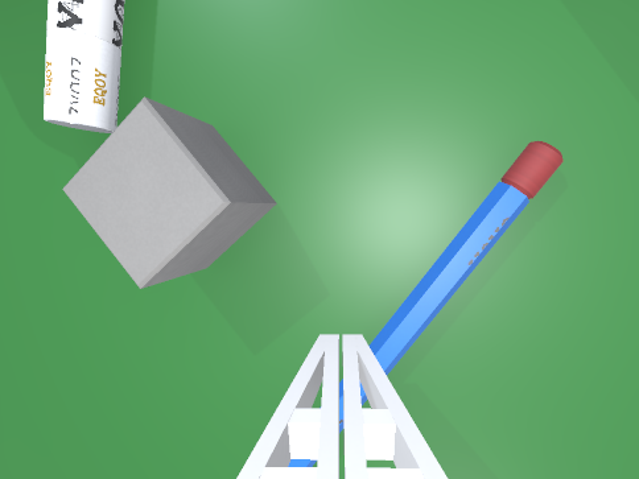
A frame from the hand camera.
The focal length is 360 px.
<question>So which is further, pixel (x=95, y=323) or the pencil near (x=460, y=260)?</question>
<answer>pixel (x=95, y=323)</answer>
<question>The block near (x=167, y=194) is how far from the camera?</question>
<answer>8.2 cm</answer>
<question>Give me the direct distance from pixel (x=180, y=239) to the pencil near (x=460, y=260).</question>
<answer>6.8 cm</answer>
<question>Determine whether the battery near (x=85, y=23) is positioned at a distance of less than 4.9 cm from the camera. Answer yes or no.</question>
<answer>no</answer>
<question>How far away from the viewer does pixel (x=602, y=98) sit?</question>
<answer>8.8 cm</answer>
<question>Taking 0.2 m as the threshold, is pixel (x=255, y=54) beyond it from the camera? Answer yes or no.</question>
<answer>no</answer>
